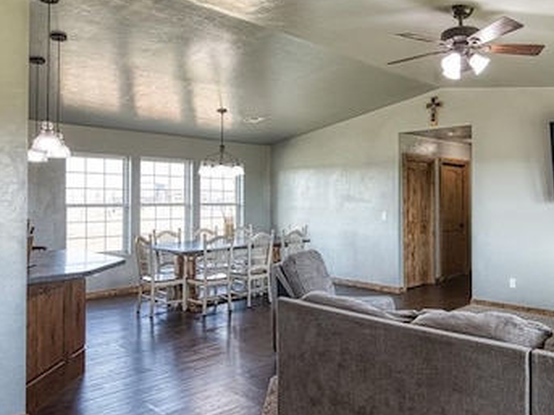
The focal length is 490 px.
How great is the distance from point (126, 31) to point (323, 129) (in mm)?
4606

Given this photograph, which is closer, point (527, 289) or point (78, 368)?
point (78, 368)

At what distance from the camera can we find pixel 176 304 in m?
6.54

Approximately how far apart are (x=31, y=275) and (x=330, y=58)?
10.7 ft

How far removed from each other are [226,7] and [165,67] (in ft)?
5.33

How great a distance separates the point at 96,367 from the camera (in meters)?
4.38

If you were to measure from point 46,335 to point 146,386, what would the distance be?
30.7 inches

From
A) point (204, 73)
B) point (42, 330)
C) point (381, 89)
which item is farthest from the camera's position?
point (381, 89)

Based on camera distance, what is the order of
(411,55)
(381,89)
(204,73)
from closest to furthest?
(411,55) → (204,73) → (381,89)

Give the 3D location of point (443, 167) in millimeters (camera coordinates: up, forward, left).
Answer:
(703, 8125, -2901)

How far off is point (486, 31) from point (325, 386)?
227 centimetres

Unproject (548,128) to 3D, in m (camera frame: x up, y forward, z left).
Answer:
(0.94, 5.30, -3.19)

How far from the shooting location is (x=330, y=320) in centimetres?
251

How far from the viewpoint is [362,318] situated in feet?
7.71

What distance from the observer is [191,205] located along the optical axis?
28.4ft

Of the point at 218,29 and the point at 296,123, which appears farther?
the point at 296,123

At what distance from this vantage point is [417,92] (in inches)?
260

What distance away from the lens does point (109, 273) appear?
766 cm

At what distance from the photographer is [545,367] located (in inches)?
65.5

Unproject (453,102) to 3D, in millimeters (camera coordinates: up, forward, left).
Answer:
(1424, 6302, -2389)

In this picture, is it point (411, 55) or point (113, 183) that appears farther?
point (113, 183)

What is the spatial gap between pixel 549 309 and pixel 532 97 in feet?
8.36

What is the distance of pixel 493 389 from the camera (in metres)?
1.80
